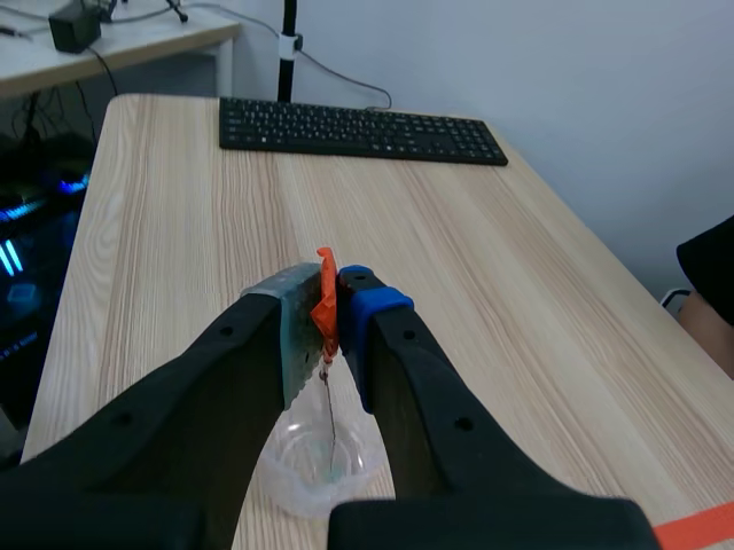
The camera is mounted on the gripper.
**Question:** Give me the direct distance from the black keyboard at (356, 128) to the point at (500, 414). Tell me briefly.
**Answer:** Around 18 in.

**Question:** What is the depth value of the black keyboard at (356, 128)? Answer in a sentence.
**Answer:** It's roughly 26 in from the lens.

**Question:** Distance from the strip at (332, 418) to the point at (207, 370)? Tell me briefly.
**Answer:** 11 in

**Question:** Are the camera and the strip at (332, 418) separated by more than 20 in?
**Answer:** no

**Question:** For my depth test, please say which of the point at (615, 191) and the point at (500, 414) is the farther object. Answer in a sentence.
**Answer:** The point at (615, 191) is the farther one.

